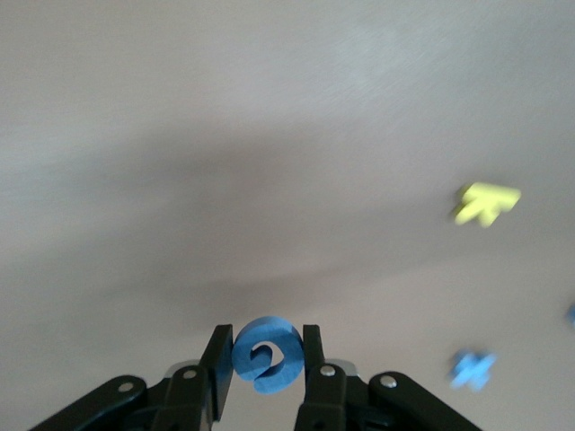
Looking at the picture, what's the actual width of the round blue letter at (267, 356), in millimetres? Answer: 33 millimetres
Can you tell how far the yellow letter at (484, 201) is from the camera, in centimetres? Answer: 21.4 centimetres
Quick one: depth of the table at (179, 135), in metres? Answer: 0.206 metres
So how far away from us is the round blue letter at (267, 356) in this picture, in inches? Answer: 6.3 inches
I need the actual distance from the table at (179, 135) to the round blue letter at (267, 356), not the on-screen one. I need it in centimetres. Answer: 13.4 centimetres
